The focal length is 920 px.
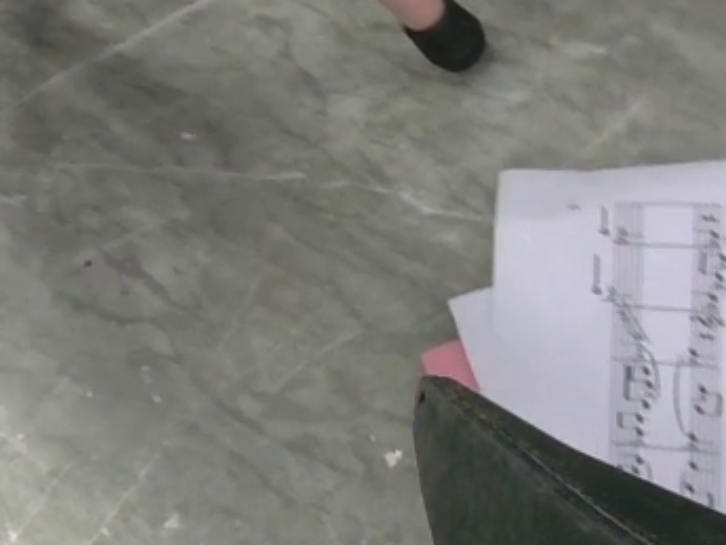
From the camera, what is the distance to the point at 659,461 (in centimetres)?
27.9

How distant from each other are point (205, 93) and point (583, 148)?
131 millimetres

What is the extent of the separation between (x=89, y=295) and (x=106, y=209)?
0.033 m

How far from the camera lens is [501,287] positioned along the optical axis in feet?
0.962

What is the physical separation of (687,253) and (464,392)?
6.89 inches

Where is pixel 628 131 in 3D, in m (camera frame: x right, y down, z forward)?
(0.082, -0.045, 0.313)

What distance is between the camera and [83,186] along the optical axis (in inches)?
12.86

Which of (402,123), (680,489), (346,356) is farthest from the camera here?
(402,123)

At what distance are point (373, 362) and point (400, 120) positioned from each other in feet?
0.277

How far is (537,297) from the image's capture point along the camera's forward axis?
292 millimetres

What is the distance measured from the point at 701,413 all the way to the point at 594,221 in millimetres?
63

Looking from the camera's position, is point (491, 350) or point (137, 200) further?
point (137, 200)

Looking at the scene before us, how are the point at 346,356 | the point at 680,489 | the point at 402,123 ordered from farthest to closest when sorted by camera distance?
1. the point at 402,123
2. the point at 346,356
3. the point at 680,489

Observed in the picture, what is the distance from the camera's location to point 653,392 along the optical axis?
0.931 ft

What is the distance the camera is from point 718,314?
0.944 ft

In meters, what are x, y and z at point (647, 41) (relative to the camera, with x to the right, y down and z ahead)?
(0.090, -0.075, 0.322)

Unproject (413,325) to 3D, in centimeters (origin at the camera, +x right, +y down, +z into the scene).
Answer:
(1.5, 1.7, 30.1)

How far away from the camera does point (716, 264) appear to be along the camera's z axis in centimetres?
29.1

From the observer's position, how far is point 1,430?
0.303 meters

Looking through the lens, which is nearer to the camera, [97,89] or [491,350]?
[491,350]

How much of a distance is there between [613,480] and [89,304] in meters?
0.242

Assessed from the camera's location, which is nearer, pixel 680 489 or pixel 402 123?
pixel 680 489

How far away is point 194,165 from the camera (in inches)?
12.79
